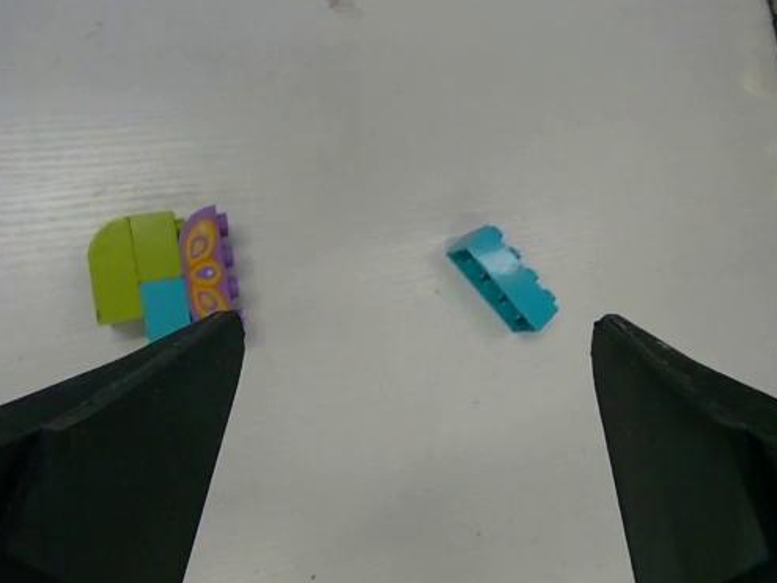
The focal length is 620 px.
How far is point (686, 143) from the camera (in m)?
0.430
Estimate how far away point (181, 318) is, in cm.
28.0
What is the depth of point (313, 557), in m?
0.314
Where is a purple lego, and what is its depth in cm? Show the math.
Pixel: (206, 253)
Endpoints: (185, 265), (233, 258)
Span in the image = √((233 − 185)² + (265 − 258)²) = 49 px
True span ≈ 2.2 cm
Distance = focal length × true span / span in the image = 620 × 2.2 / 49 = 27.8 cm
